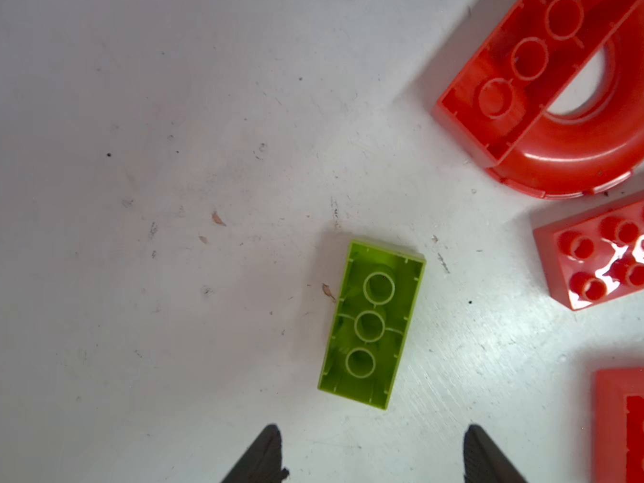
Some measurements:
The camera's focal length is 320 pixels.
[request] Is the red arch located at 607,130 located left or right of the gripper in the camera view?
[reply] right
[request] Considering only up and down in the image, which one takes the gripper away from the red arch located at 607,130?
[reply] down
